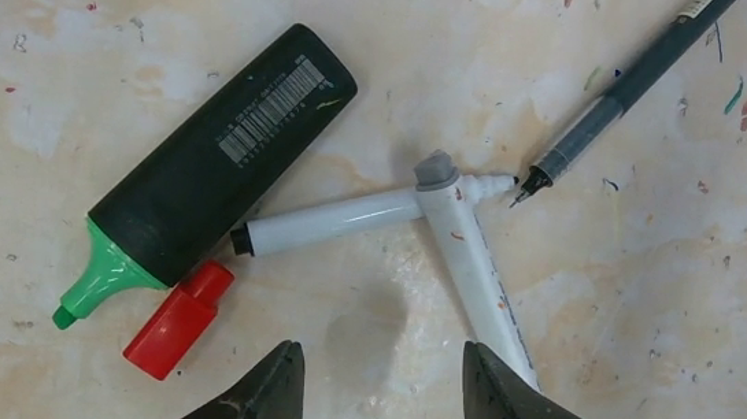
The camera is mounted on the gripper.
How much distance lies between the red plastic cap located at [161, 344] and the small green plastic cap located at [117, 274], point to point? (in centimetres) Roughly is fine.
about 2 centimetres
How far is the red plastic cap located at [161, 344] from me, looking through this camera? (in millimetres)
about 155 millimetres
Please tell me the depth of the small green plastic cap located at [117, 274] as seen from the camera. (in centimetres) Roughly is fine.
about 15 centimetres
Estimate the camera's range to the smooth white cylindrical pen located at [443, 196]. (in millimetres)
about 158 millimetres
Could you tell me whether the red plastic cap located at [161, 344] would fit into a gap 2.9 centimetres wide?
yes
